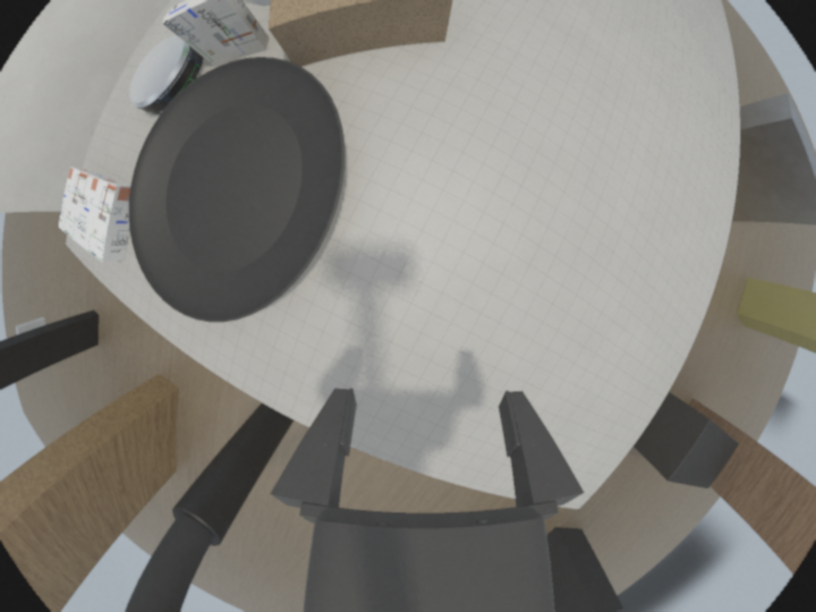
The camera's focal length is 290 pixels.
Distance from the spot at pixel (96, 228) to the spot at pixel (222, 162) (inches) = 7 in
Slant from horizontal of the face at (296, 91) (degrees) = 28°
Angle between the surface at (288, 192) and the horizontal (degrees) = 0°
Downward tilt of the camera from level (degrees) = 79°
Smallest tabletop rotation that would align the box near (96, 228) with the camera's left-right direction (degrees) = 23°
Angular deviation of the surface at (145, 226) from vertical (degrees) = 61°
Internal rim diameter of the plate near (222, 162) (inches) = 8 in
